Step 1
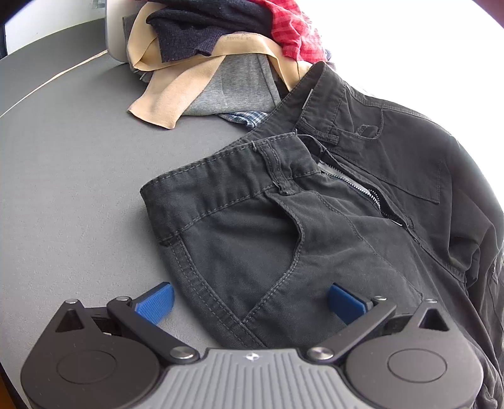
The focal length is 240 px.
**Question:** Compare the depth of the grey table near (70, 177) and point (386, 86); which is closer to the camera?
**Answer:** grey table near (70, 177)

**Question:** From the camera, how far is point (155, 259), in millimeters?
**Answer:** 161

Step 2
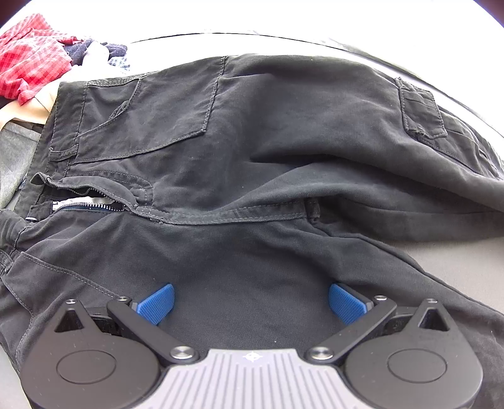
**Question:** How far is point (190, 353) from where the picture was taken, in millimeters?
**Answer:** 59

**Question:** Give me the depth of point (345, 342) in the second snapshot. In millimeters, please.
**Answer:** 62

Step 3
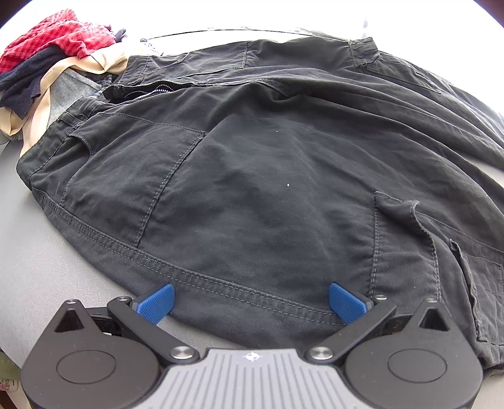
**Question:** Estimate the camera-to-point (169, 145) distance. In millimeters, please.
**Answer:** 192

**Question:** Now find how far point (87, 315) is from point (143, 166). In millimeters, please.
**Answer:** 143

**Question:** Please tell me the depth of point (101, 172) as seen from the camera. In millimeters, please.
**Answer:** 183

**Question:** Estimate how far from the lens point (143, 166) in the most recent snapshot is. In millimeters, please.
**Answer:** 180

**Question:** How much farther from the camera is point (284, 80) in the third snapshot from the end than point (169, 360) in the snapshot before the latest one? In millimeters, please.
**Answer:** 201

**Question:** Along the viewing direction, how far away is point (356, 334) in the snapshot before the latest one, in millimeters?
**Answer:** 66

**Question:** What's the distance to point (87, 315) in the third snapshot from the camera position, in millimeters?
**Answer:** 69

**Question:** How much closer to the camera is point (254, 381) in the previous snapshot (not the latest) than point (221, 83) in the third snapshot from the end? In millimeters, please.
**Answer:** 195

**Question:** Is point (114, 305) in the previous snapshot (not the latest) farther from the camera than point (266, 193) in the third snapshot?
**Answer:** nope

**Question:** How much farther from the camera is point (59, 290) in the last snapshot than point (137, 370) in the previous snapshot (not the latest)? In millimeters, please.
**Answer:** 95

